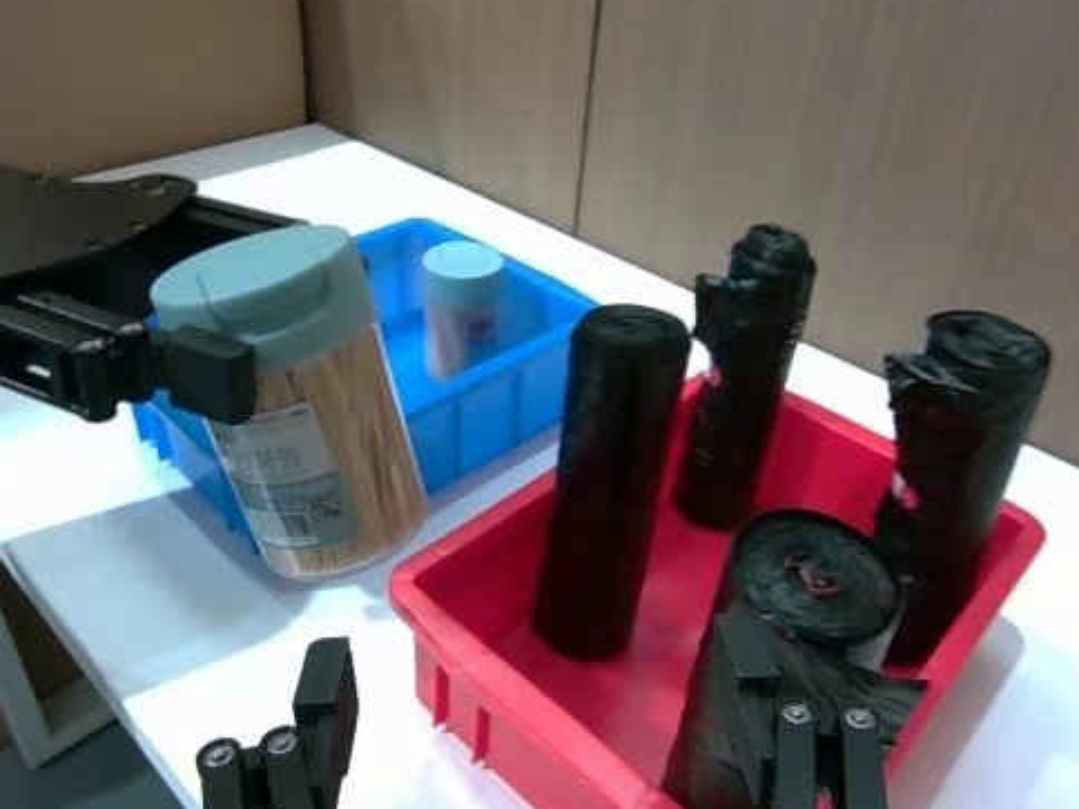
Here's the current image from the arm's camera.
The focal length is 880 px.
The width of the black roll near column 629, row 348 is 4 centimeters.
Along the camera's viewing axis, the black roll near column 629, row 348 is 31 centimeters out.
